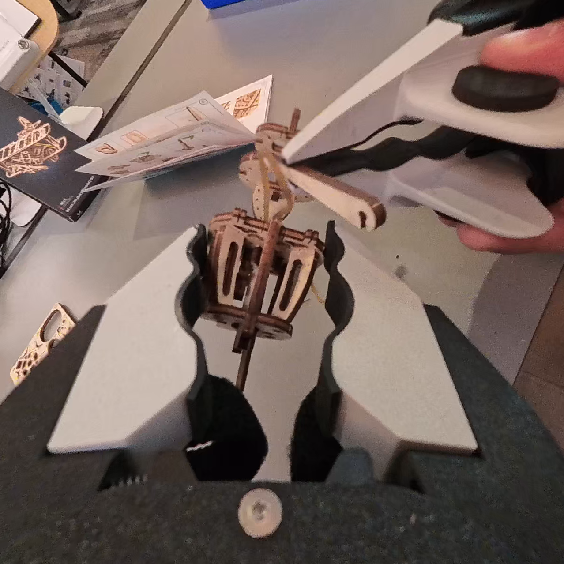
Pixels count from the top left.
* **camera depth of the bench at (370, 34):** 0.323 m.
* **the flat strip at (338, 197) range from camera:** 0.097 m.
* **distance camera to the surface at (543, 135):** 0.088 m.
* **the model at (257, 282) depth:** 0.117 m.
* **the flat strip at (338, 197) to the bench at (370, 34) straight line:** 0.313 m.
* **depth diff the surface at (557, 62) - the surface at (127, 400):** 0.028 m.
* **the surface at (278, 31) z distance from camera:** 0.398 m.
